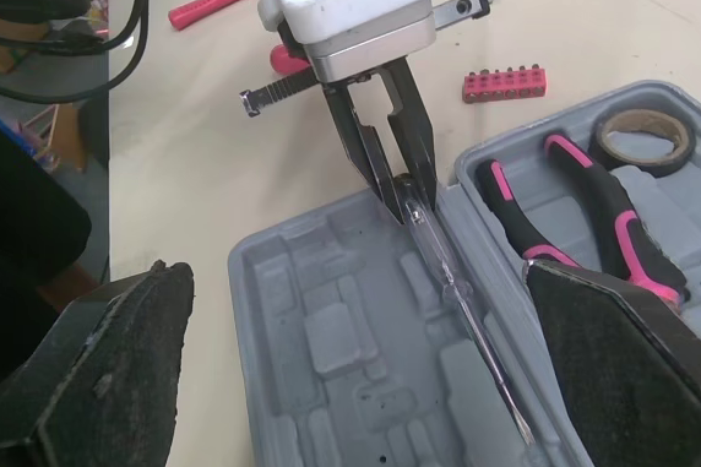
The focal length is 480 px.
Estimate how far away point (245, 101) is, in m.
0.23
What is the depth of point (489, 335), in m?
0.19
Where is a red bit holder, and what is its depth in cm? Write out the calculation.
Pixel: (506, 82)
Edges: (462, 88), (545, 80)
Size in pixels = √((545 - 462)² + (88 - 80)²) = 83 px
Real size ≈ 4.8 cm
Distance from the camera = focal length × real size / size in pixels = 480 × 4.8 / 83 = 27.8 cm
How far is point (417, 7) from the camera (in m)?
0.15
